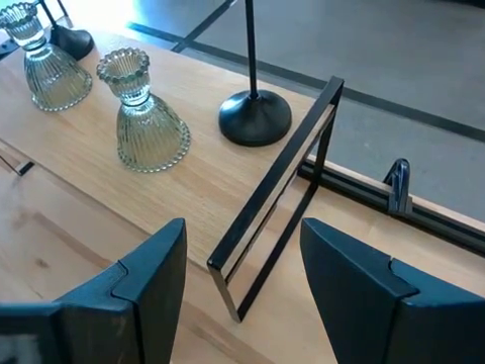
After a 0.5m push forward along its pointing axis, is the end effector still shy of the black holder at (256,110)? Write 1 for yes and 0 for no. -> 0
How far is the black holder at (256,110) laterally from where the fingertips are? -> 2.2cm to the right.
